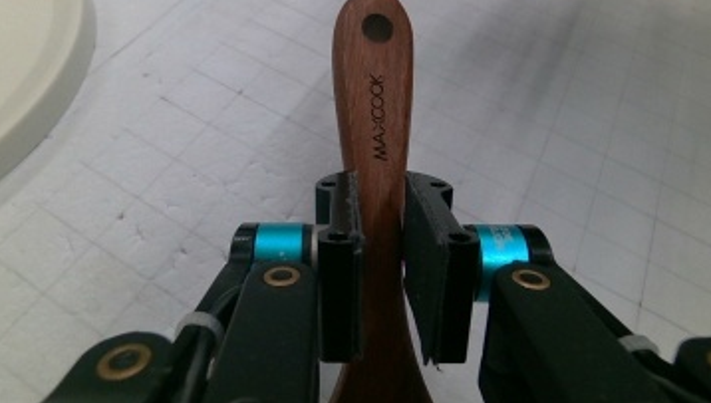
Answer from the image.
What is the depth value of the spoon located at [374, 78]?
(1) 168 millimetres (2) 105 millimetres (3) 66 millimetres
(2)
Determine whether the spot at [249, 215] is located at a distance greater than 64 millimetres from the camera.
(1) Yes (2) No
(1)
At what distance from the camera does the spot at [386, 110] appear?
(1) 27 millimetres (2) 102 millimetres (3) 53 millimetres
(2)
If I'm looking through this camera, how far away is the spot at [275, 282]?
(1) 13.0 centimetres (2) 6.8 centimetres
(2)
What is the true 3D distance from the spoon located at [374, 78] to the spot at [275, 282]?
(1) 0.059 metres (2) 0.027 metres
(1)
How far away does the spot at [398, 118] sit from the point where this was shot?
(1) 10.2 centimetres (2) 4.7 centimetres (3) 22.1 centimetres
(1)
